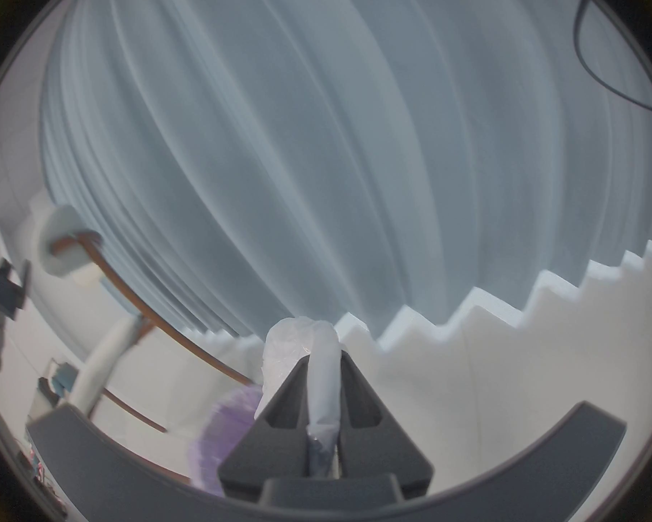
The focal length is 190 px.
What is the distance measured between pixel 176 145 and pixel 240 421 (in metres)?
0.561

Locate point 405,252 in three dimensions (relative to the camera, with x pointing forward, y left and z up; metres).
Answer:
(0.354, -0.159, 0.017)

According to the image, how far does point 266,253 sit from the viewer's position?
0.418m

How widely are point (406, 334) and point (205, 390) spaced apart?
2.754ft

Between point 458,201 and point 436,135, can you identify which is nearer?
point 436,135

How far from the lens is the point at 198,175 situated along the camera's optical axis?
0.305 metres

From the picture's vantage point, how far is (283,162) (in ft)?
0.797

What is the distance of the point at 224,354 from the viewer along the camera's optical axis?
2.440ft

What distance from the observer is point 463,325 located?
0.404 metres

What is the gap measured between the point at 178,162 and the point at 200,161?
0.047 m

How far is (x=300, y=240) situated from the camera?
0.453m

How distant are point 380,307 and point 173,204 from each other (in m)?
0.596

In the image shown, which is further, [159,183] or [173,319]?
[173,319]

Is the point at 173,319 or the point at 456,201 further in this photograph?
the point at 173,319

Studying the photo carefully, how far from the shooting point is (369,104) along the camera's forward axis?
0.639 feet

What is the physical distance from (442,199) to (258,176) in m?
0.354

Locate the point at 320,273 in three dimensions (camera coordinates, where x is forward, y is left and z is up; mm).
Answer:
(504, 14, -34)

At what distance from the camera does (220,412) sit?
268 millimetres

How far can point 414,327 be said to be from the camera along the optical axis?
47.7 cm

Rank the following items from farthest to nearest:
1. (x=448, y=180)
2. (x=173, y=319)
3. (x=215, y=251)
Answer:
(x=173, y=319) → (x=215, y=251) → (x=448, y=180)

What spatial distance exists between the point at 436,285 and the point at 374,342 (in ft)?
0.884

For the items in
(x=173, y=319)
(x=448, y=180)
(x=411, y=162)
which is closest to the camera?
(x=411, y=162)

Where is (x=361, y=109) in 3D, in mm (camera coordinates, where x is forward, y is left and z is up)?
(211, -49, 207)
